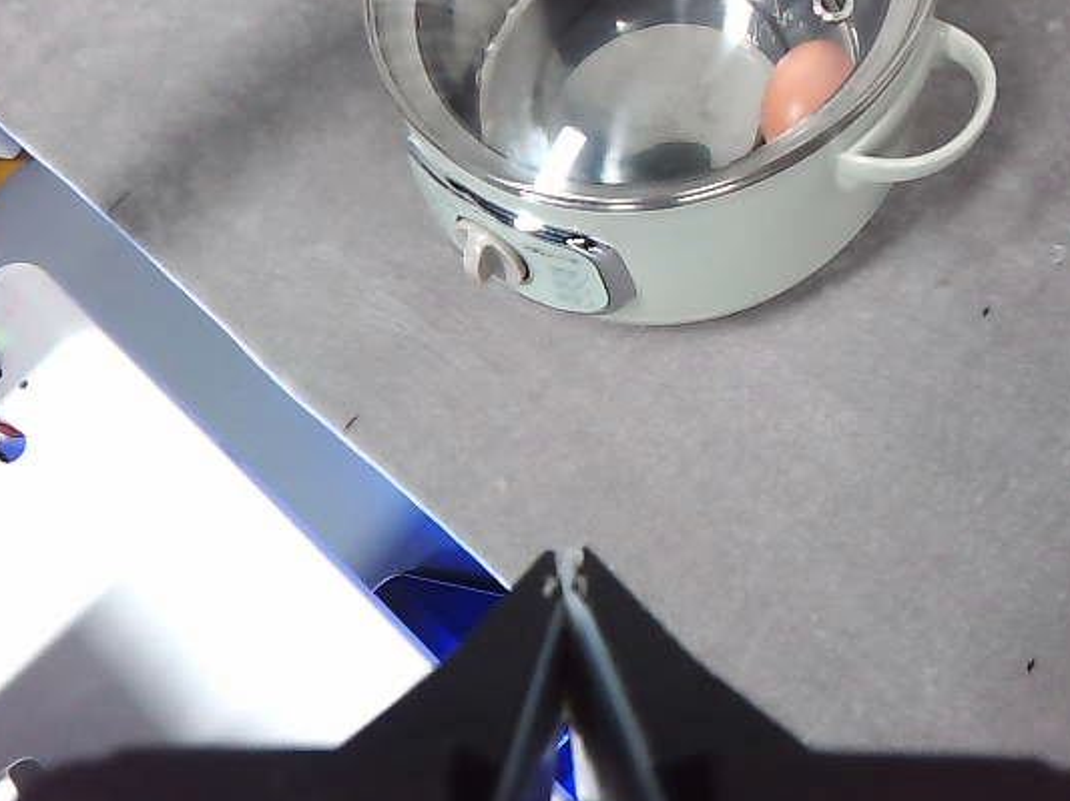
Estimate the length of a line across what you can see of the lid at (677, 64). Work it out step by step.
Physical size ≈ 21.3 cm
Edge pixels: (380, 64), (900, 64)
Size in the image = 900 − 380 = 520 px
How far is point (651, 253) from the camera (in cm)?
37.4
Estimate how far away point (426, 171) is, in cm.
39.8
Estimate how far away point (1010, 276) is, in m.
0.450
